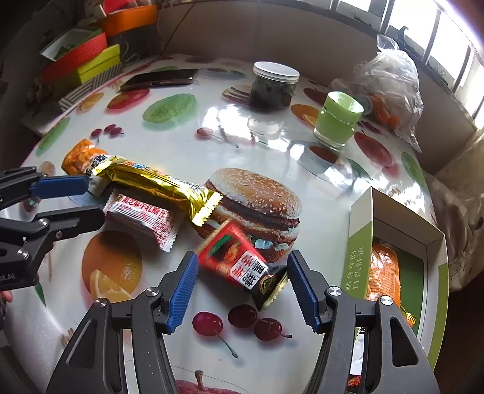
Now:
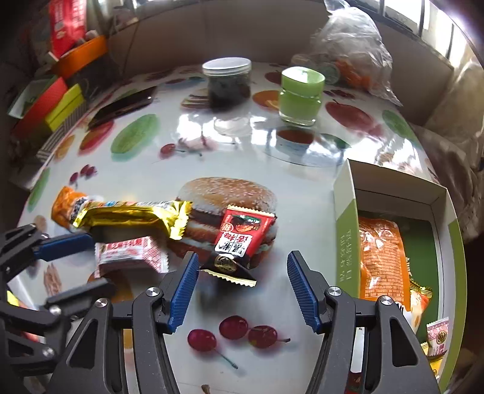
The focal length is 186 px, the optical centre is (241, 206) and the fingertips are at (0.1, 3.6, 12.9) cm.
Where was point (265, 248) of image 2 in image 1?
[285, 246]
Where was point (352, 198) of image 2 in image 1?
[369, 220]
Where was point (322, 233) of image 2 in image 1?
[334, 245]
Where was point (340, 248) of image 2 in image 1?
[349, 262]
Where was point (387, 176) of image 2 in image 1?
[398, 210]
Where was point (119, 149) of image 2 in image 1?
[152, 119]
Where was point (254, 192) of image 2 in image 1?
[283, 195]
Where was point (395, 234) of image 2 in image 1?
[394, 261]
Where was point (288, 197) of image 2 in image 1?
[309, 206]
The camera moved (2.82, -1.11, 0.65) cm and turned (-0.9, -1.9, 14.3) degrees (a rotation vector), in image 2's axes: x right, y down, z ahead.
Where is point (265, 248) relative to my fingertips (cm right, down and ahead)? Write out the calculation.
Match in image 1: (285, 246)
Lens distortion: small
Corrected for the turn = (285, 246) rotated by (0.9, 1.9, -14.3) degrees = (300, 230)
Shift in x = 300 - 265 = 35 px
Pixels from centre = 300 - 241 = 59 px
Depth = (focal length · move right - pixels from centre · move ahead) / shift = (186 · 2.82 - 59 · 0.65) / 35 = (524.52 - 38.35) / 35 = 486.17 / 35 = 13.9 cm
Right of the camera = (x - centre x) · depth / focal length = (265 - 241) · 13.9 / 186 = 1.8 cm
Down from the camera = (y - centre y) · depth / focal length = (248 - 206) · 13.9 / 186 = 3.1 cm
Offset = (right, down, depth) - fingertips = (1.8, 3.1, 13.9) - (0.1, 3.6, 12.9) = (1.7, -0.5, 1.0) cm
Between the fingers? maybe
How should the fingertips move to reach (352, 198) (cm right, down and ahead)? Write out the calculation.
Match in image 1: (369, 220)
Lens distortion: too large to triangulate
Depth by eye ≈ 11.0 cm
Right of the camera ≈ 7.5 cm
Down from the camera ≈ -0.5 cm
Offset = (right, down, depth) - fingertips = (7.5, -0.5, 11.0) - (0.1, 3.6, 12.9) = (7.4, -4.1, -1.9) cm
Between the fingers? no
